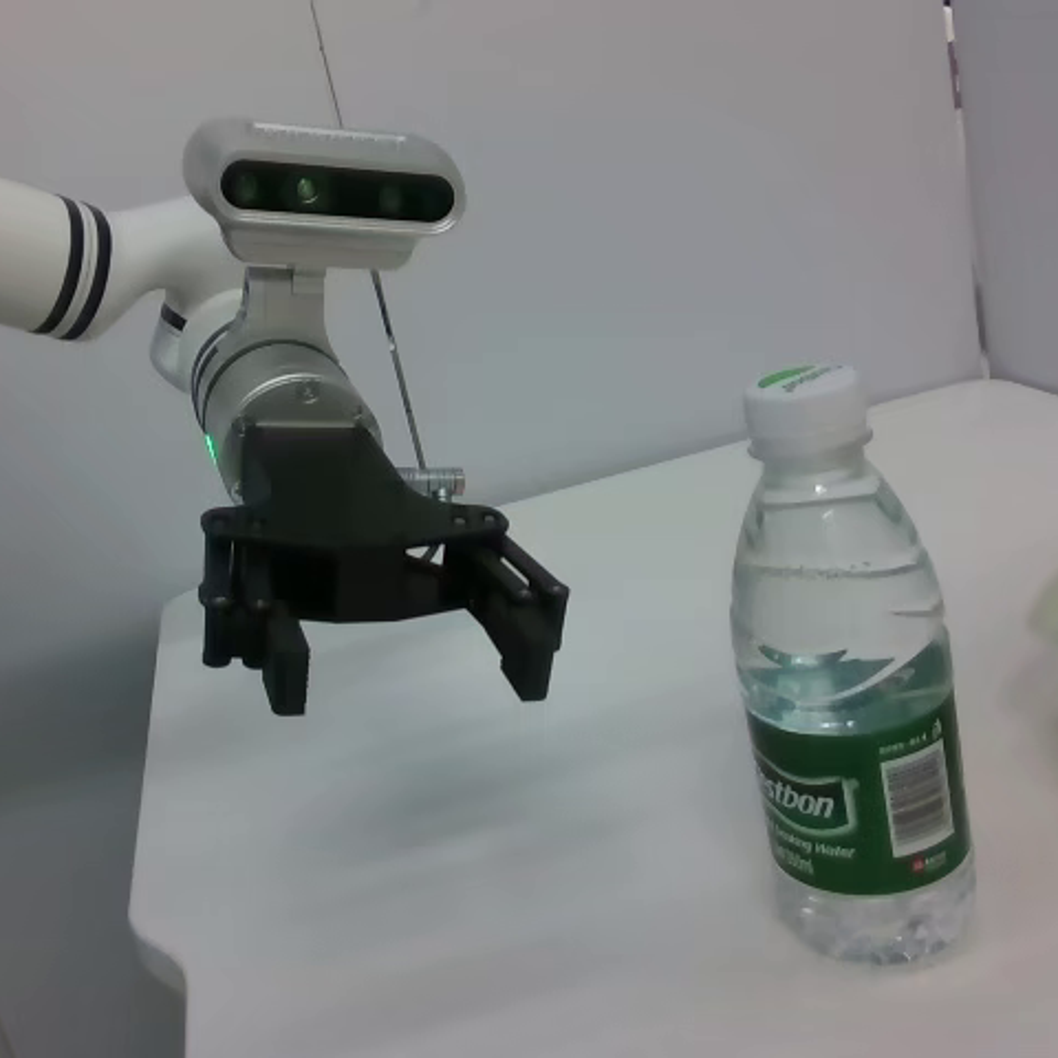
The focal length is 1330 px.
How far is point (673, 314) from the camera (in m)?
0.919
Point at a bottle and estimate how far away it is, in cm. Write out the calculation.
Pixel: (836, 607)
Endpoints: (797, 370), (891, 962)
Span in pixels = √((891 - 797)² + (962 - 370)²) = 599 px
Real span ≈ 18.1 cm
Depth = focal length × real span / span in pixels = 1330 × 18.1 / 599 = 40.2 cm
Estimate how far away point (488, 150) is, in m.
0.865
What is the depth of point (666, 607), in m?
0.706
